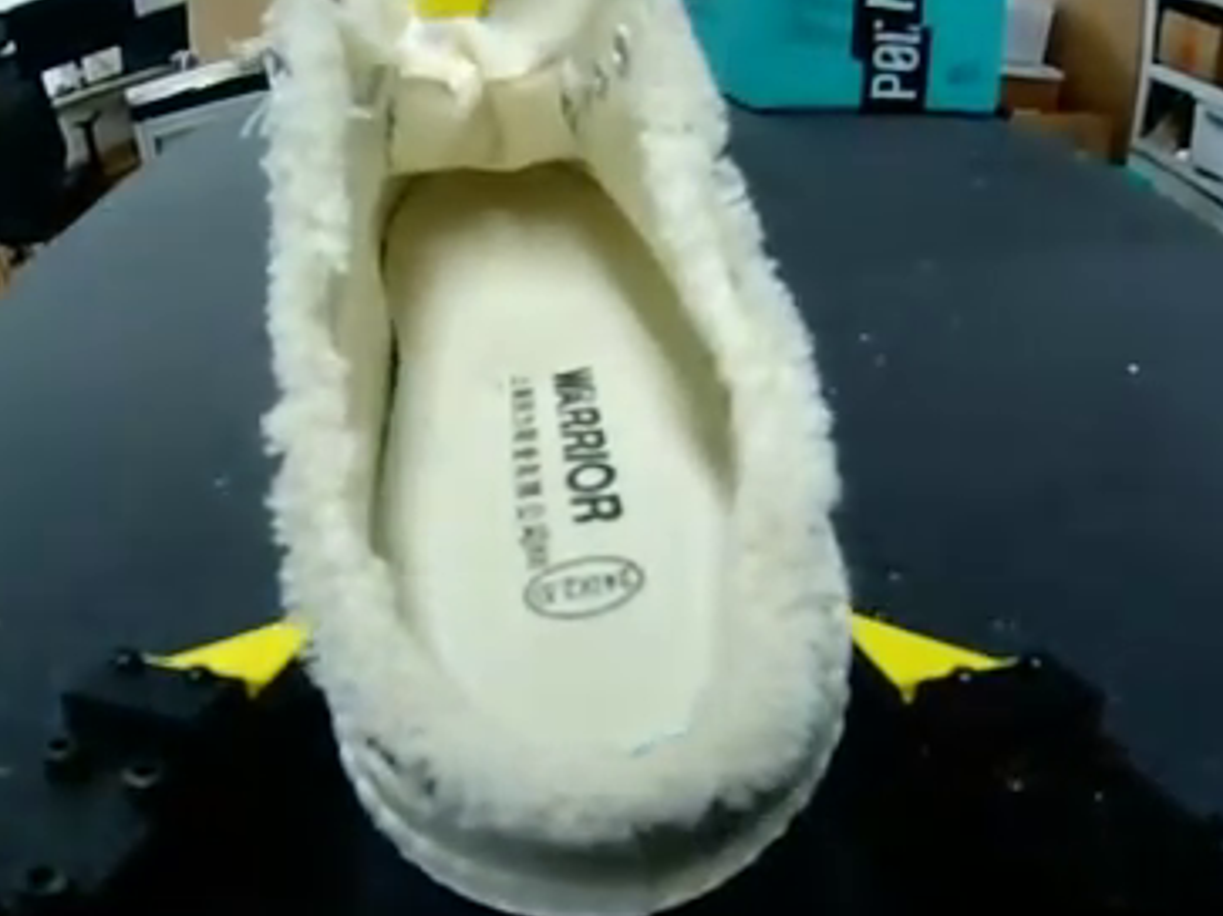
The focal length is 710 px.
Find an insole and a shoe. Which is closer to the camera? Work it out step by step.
Insole: at (554, 473), depth ≈ 11.6 cm
Shoe: at (571, 594), depth ≈ 9.5 cm
Compare the depths: 9.5 < 11.6
Answer: shoe
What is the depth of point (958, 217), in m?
0.28
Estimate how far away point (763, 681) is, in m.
0.07
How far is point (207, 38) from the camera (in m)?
1.52
